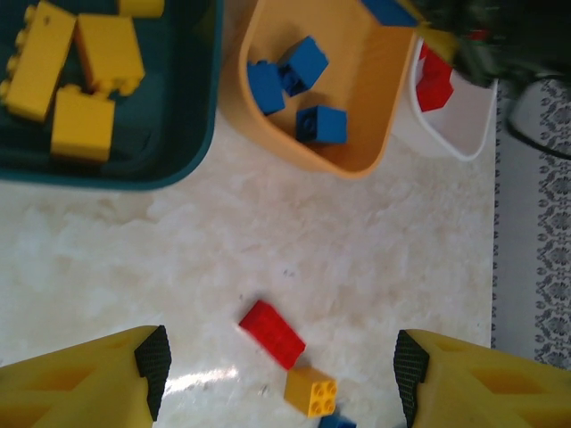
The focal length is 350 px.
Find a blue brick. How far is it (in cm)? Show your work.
Pixel: (304, 62)
Opposite edges: (289, 50), (313, 84)
Size in pixels = √((313 − 289)² + (84 − 50)²) = 42 px
Actual size ≈ 3.7 cm
Depth = focal length × actual size / size in pixels = 350 × 3.7 / 42 = 30.8 cm
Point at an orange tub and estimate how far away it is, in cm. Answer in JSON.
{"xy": [368, 53], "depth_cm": 39.2}
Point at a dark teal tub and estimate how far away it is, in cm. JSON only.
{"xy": [163, 127], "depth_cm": 27.2}
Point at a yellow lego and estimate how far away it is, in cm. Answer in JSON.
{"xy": [45, 42], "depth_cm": 20.2}
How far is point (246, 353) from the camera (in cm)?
32.4
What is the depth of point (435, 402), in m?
0.071
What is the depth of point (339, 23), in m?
0.378
